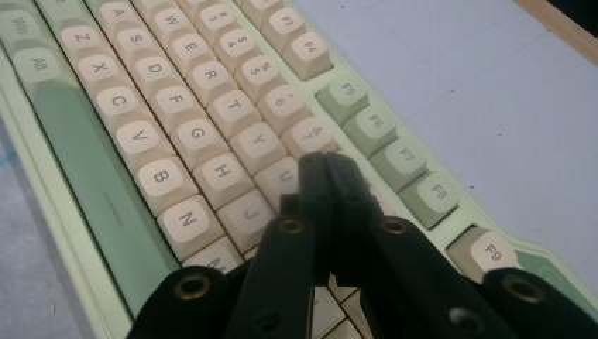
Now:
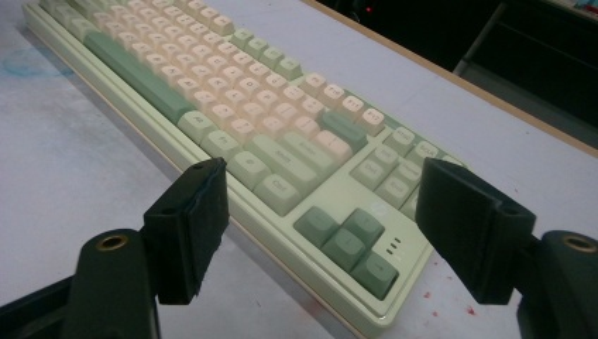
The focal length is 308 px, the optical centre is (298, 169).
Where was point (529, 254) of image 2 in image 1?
on the gripper
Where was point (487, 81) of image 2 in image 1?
out of view
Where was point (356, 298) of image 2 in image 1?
out of view
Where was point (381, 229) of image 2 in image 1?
out of view
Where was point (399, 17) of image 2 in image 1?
out of view
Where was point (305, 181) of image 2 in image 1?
out of view
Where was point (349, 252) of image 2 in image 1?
out of view
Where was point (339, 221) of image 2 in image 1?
out of view
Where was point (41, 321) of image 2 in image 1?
on the gripper
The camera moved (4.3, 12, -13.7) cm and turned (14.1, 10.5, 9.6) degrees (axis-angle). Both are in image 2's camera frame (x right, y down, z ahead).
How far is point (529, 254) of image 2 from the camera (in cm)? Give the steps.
Match in image 1: it moves with the camera, so can't triangulate
Estimated depth: about 6.8 cm
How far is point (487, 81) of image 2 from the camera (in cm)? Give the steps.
Match in image 1: out of view, so can't triangulate
Estimated depth: about 147.4 cm
